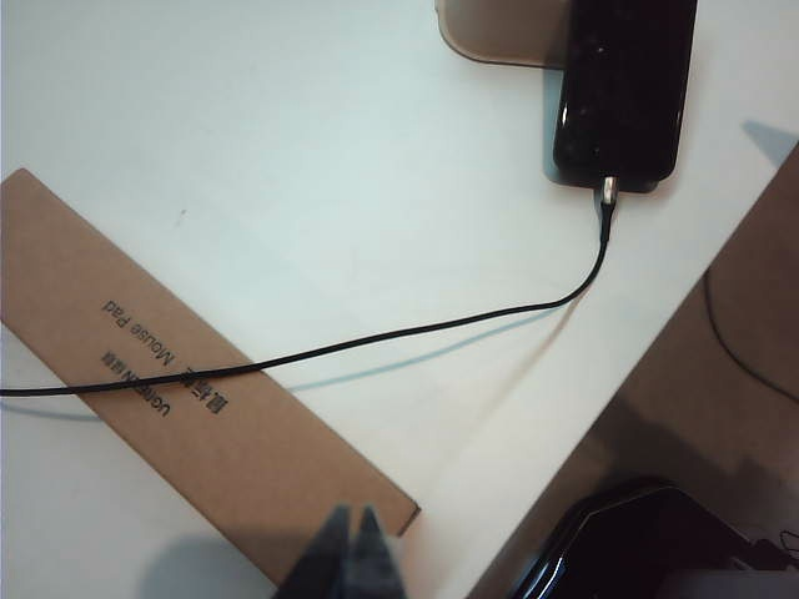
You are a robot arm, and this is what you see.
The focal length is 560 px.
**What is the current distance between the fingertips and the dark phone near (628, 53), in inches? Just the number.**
15

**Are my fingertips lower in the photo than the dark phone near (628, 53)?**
yes

